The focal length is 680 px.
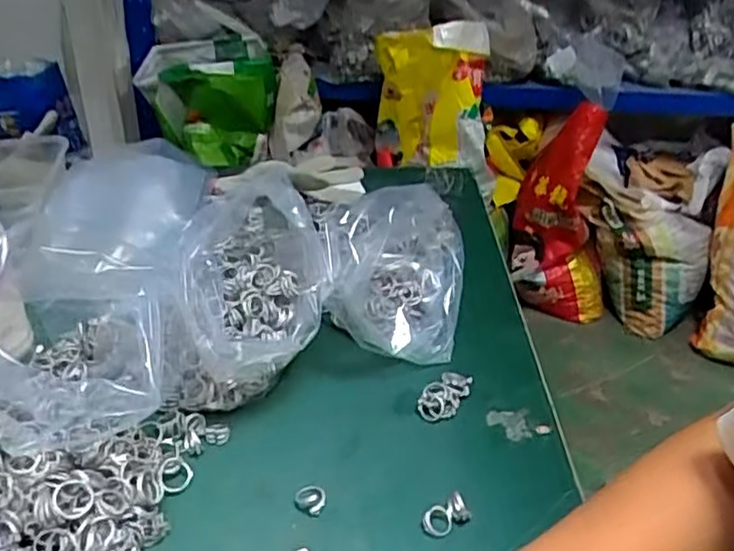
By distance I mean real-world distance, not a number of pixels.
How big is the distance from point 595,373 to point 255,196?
1.276m

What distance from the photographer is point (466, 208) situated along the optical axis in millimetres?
802

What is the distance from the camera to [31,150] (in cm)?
77.7

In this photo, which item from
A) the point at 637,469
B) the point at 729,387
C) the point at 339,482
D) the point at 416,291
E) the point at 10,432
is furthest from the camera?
the point at 729,387

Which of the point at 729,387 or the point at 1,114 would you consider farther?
the point at 1,114

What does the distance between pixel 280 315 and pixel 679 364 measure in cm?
154.4

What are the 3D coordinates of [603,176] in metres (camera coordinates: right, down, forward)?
(0.737, -0.309, 2.115)

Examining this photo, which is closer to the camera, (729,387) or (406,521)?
(406,521)

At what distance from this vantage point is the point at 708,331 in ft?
5.849

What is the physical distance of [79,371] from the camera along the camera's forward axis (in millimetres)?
493

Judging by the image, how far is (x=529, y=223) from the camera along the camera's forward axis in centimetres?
185.7

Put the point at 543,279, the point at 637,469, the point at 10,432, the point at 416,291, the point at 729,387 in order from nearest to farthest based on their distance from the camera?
the point at 637,469, the point at 10,432, the point at 416,291, the point at 729,387, the point at 543,279

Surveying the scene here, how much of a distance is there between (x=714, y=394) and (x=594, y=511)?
1.550 metres

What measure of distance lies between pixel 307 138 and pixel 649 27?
0.989 metres

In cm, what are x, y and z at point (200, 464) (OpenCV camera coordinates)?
(-11.5, 13.1, 46.8)

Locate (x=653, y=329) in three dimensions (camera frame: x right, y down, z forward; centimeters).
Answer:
(79.0, 14.8, 187.1)

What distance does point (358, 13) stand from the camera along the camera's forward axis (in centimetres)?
185.6

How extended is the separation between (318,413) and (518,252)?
149.0 centimetres

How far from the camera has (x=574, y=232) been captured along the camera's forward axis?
1.834 metres

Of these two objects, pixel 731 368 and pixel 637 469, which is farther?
pixel 731 368

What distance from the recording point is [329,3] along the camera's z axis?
6.518 feet

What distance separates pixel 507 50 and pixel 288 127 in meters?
0.610

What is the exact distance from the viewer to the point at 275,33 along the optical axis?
1866mm
